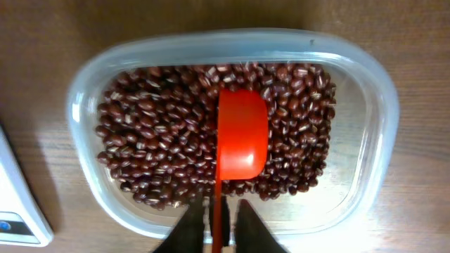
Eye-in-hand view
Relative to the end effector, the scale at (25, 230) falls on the left.
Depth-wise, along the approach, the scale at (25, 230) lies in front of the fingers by 10cm.
